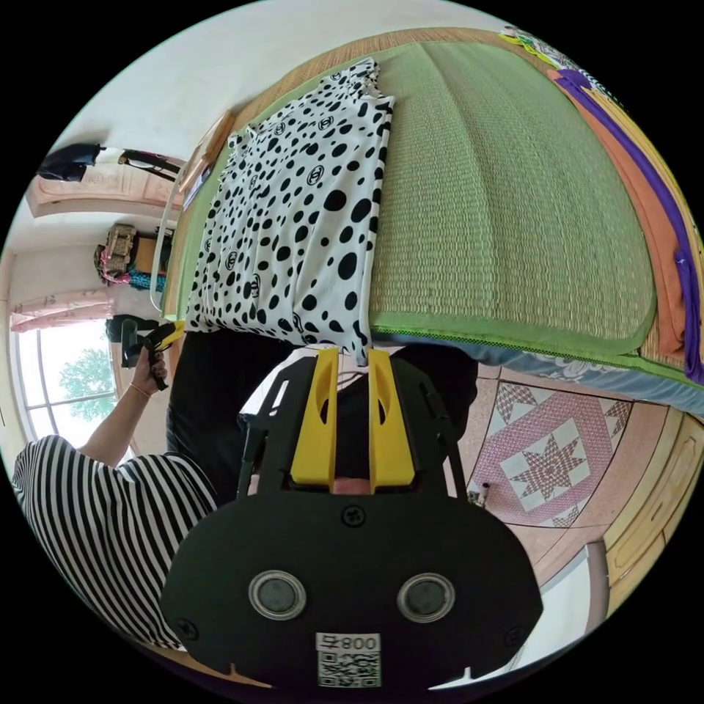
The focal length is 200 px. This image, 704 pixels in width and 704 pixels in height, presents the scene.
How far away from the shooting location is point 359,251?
0.691 ft

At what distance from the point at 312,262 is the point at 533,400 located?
79.0 cm

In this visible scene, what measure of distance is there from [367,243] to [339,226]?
65mm

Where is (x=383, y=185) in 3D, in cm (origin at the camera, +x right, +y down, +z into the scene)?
(3.6, -20.5, 19.0)

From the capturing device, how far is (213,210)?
16.17 inches

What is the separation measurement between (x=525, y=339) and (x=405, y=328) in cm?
11.1

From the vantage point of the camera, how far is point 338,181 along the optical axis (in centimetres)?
21.8

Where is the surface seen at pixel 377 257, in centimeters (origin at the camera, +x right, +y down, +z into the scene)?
(2.6, -10.8, 20.1)

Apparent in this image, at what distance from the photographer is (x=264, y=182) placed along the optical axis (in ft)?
1.013

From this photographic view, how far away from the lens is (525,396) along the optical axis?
55.9cm

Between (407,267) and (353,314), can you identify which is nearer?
(407,267)

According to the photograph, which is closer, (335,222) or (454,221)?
(454,221)

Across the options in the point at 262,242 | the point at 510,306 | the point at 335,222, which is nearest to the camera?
the point at 510,306

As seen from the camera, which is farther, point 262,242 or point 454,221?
point 262,242

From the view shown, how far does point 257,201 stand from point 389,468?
48.4 centimetres

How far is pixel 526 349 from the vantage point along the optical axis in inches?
5.48

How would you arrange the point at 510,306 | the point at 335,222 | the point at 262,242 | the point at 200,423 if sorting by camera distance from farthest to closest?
the point at 200,423
the point at 262,242
the point at 335,222
the point at 510,306

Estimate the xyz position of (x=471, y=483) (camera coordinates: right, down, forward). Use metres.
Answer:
(0.486, 0.511, 0.673)

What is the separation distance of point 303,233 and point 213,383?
14.48 inches

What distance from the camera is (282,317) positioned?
0.281m

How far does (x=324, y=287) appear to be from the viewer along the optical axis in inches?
9.51

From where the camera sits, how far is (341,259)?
228 mm

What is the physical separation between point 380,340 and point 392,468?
171mm
